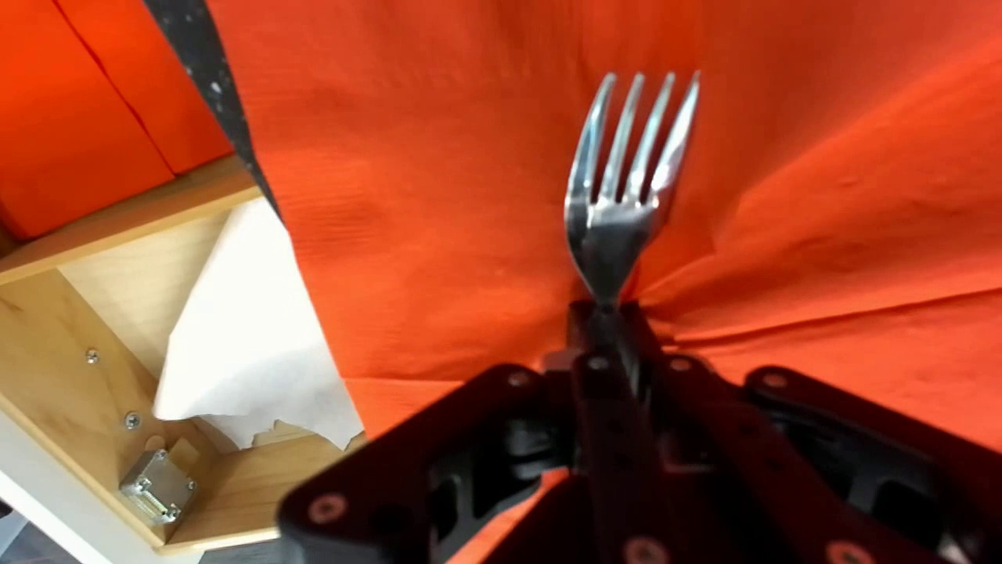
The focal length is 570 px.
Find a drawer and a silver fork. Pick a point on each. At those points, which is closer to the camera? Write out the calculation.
Drawer: pixel (99, 279), depth ~ 37.7 cm
Silver fork: pixel (614, 224), depth ~ 15.7 cm
Comparison: 15.7 < 37.7
Closer to the camera: silver fork
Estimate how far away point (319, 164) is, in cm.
15.2
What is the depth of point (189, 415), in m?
0.408
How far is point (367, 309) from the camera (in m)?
0.176
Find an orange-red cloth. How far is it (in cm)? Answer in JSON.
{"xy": [405, 202], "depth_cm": 15.9}
